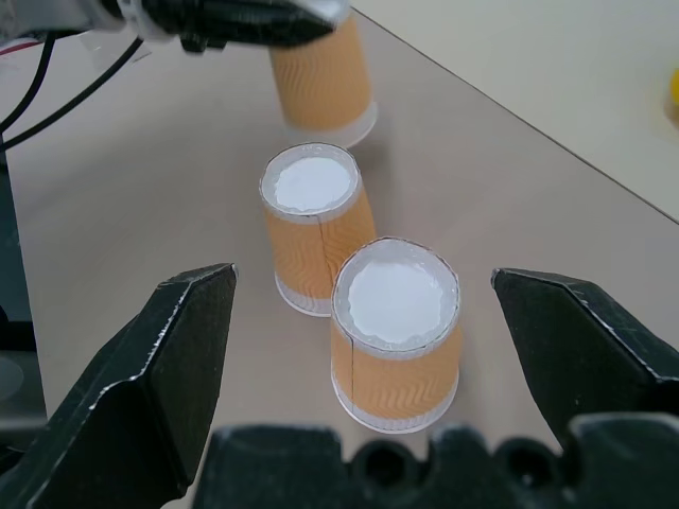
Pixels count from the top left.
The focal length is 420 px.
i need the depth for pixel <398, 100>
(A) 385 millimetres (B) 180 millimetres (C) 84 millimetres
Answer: (A)
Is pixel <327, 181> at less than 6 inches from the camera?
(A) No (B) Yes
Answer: (A)
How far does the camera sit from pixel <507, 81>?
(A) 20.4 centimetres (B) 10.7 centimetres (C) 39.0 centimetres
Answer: (C)
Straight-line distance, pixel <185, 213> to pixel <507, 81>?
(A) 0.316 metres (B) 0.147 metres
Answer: (A)
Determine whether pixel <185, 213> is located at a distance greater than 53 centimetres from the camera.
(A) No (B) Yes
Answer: (A)
